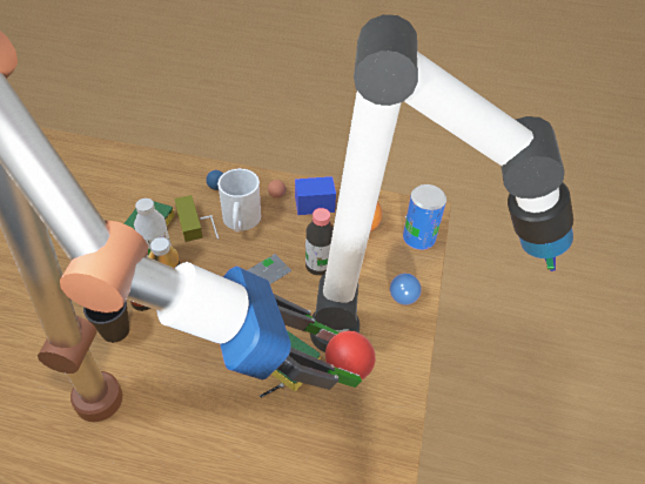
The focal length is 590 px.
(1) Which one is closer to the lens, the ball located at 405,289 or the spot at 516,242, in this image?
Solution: The ball located at 405,289
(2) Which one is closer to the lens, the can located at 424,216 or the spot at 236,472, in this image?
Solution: The spot at 236,472
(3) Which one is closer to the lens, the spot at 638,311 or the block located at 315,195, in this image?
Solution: The block located at 315,195
